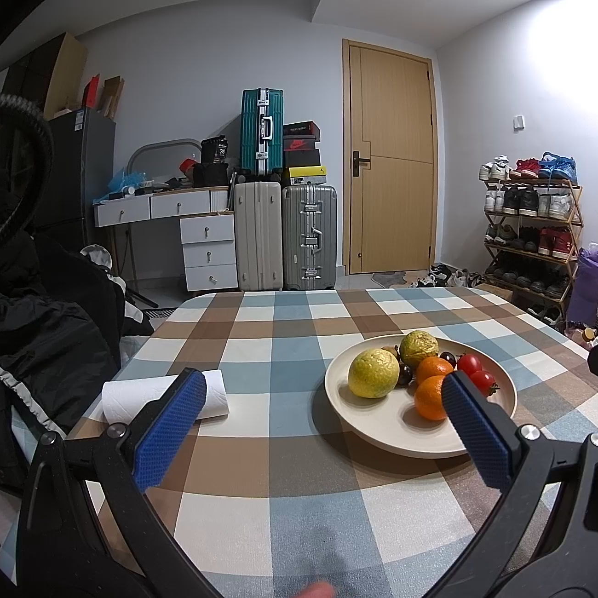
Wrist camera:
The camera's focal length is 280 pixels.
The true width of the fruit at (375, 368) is 48 mm.
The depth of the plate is 234 mm.
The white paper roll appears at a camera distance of 192 mm.
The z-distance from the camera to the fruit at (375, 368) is 252 mm.
